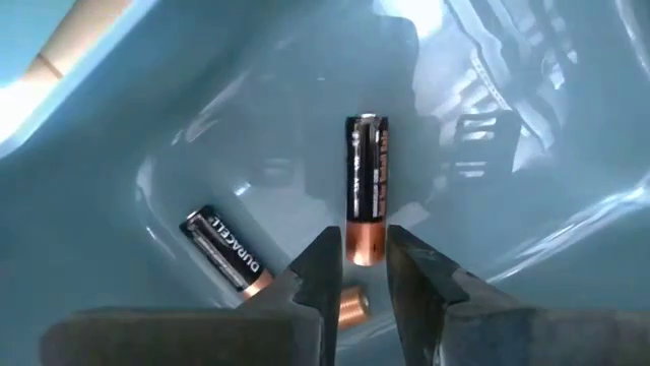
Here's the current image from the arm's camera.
Guess how far the dark Duracell battery at (367,183) is from the lens. I need it in inches.
4.1 inches
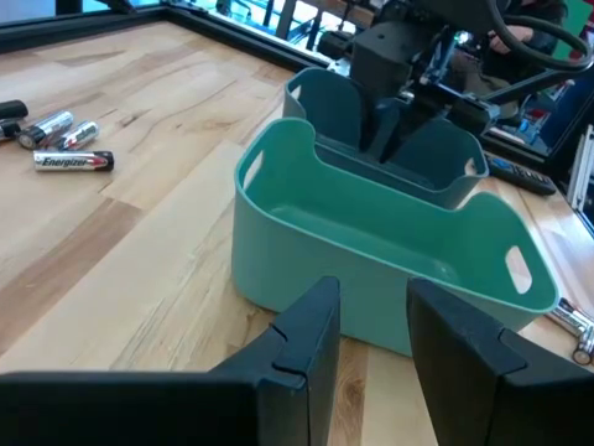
Guess how far pixel (234,125) is from the lens. I need it in inches.
18.9 inches
